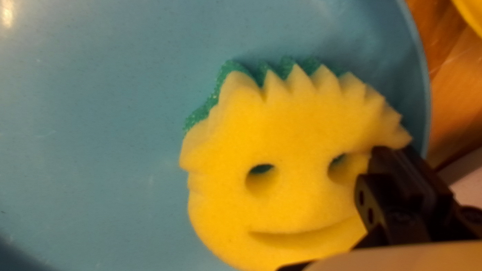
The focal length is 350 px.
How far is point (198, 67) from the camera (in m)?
0.157
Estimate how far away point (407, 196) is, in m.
0.116
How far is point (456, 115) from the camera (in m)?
0.187
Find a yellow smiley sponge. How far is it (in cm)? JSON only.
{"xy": [286, 129], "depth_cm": 13.9}
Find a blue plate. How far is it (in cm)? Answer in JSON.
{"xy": [73, 80], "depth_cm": 15.5}
